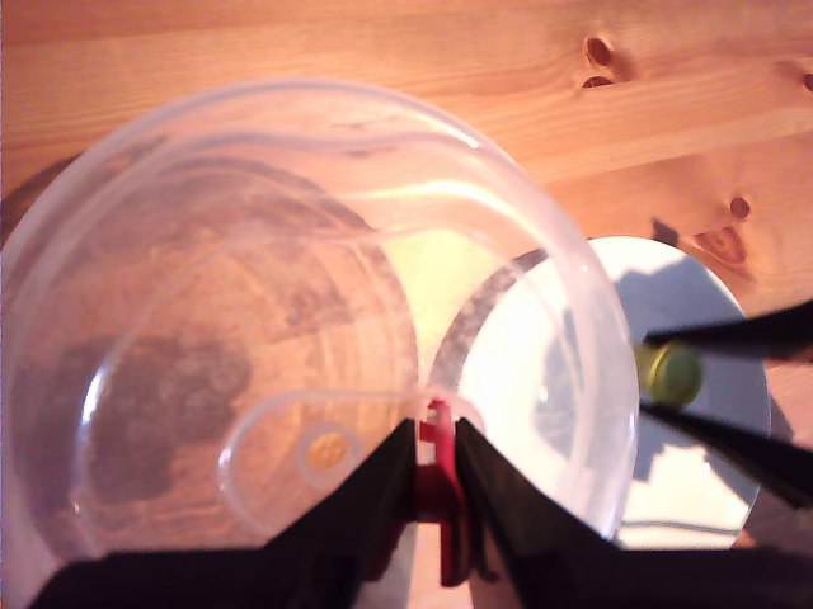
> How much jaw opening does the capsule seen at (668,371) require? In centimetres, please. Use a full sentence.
To fit around the capsule seen at (668,371), the fingers should spread 2.9 centimetres.
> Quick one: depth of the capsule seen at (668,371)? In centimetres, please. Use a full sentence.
In camera coordinates, the capsule seen at (668,371) has a depth of 25.6 centimetres.
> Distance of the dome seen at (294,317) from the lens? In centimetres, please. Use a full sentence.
Seen from the camera, the dome seen at (294,317) lies at a depth of 26.4 centimetres.
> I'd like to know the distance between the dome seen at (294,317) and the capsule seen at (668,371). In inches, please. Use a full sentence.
Going straight from the dome seen at (294,317) to the capsule seen at (668,371) covers 6.7 inches.
